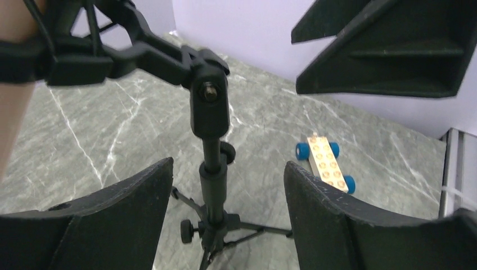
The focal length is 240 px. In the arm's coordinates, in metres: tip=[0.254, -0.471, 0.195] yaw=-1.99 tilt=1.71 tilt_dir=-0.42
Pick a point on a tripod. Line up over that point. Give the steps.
Tripod: pixel (219, 222)
Going straight down, the gripper lands at: (228, 164)
Gap right in the image ≈ -0.006 m
Gap up in the image ≈ 0.005 m (measured in the arm's xy plane; from this camera angle, the point appears below the landing spot)
Image right, in the arm's axes = (cos(yaw), sin(yaw)) = (cos(-1.99), sin(-1.99)) = (-0.407, -0.913)
Image up, in the arm's axes = (-sin(yaw), cos(yaw)) = (0.913, -0.407)
Move = gap right · image right + gap up · image up = -0.006 · (-0.407, -0.913) + 0.005 · (0.913, -0.407) = (0.007, 0.003) m
Target = tip + move = (0.254, -0.471) + (0.007, 0.003) = (0.261, -0.468) m
Distance to move = √(0.007² + 0.003²) = 0.008 m
Lined up already (within 0.02 m)? 0.008 < 0.02, so yes
